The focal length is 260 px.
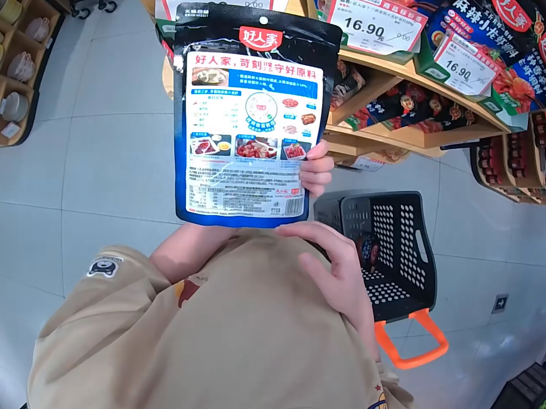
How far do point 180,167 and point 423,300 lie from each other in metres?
1.013

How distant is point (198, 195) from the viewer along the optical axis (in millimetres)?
283

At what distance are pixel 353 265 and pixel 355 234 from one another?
48.44 inches

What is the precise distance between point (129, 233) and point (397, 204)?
148.3 centimetres

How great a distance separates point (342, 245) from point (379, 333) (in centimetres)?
63.0

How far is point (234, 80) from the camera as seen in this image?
0.254m

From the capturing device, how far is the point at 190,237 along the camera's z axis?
0.337 m

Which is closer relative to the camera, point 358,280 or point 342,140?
point 358,280

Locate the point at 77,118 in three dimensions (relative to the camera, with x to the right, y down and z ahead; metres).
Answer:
(-1.249, -0.613, 1.290)

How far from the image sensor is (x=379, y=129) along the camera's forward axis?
2.445ft

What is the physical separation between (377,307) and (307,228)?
2.677 ft

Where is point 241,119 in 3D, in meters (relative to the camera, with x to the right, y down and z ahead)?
(-0.030, -0.090, 0.264)

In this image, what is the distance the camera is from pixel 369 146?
1029 mm

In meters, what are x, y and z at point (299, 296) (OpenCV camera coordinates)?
(0.035, 0.108, 0.298)

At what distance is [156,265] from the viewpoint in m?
0.324

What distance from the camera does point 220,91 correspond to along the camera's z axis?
0.828 feet

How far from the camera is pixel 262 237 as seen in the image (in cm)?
38.3

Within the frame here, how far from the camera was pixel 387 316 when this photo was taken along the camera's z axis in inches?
32.29

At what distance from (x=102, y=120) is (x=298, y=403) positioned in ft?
5.751
